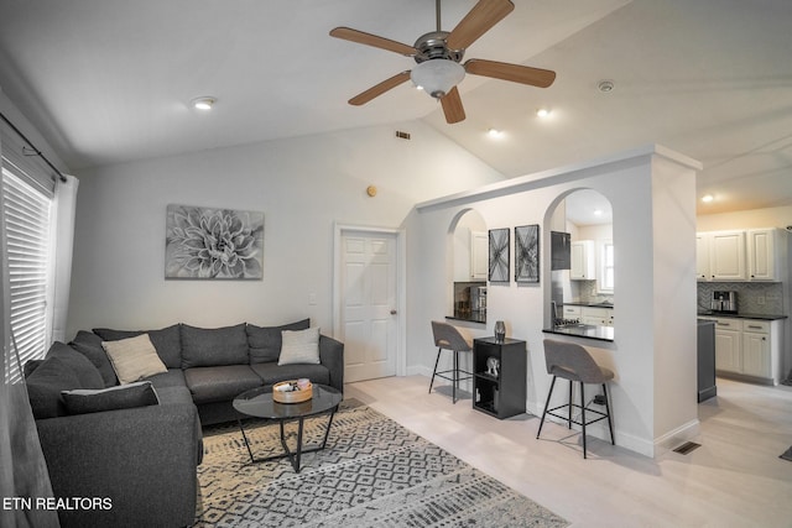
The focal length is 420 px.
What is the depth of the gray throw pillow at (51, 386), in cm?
212.7
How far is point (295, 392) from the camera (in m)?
3.06
